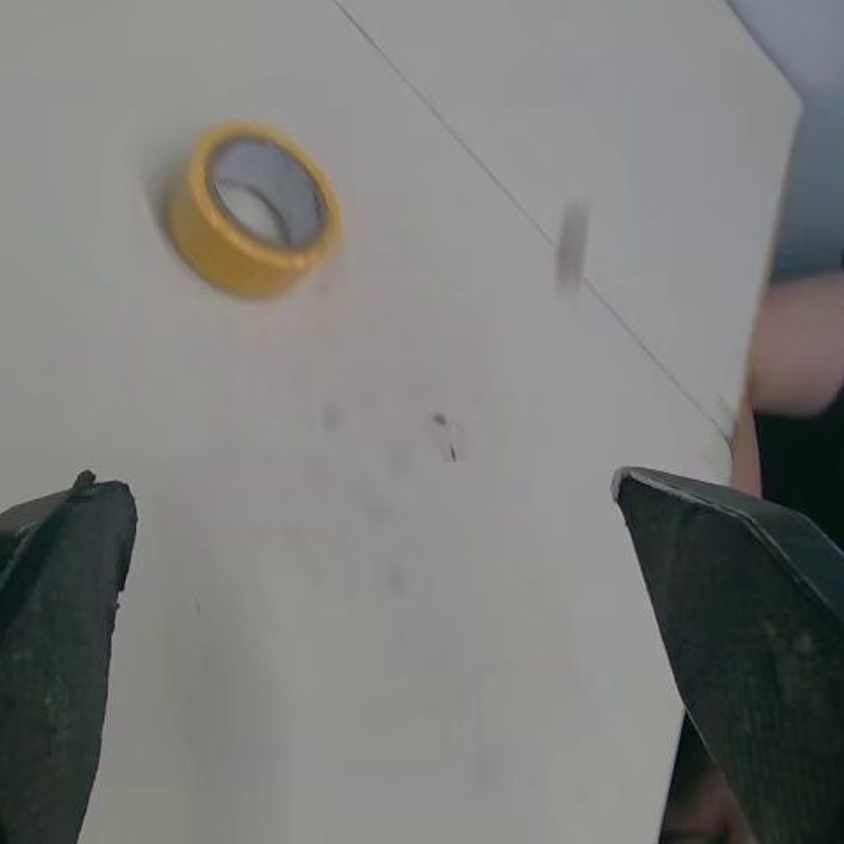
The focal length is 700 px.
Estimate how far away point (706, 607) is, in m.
0.078
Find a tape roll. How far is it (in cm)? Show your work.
Pixel: (243, 154)
Endpoints: (193, 155), (307, 269)
Size in the image = √((307 − 193)² + (269 − 155)²) = 161 px
True size ≈ 4.1 cm
Depth = focal length × true size / size in the image = 700 × 4.1 / 161 = 17.8 cm
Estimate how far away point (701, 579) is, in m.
0.079
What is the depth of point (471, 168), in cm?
27.2
